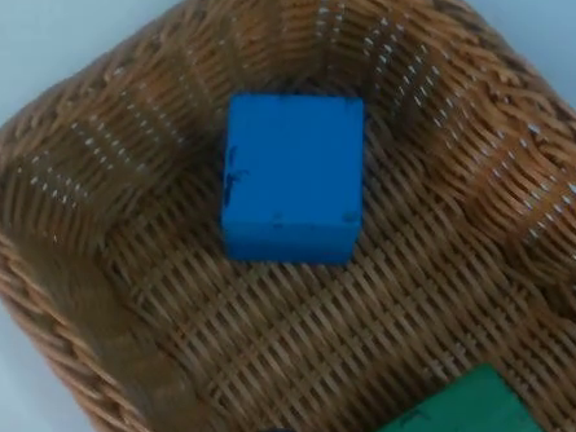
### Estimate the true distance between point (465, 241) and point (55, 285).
approximately 16 centimetres

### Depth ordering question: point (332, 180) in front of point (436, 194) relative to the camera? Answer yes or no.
yes

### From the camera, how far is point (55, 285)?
approximately 28 centimetres

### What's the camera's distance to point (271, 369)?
approximately 31 centimetres

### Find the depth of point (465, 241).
approximately 33 centimetres

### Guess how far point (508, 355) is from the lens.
approximately 31 centimetres

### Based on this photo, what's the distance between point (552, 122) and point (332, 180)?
approximately 8 centimetres

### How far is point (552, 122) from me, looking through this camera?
approximately 29 centimetres

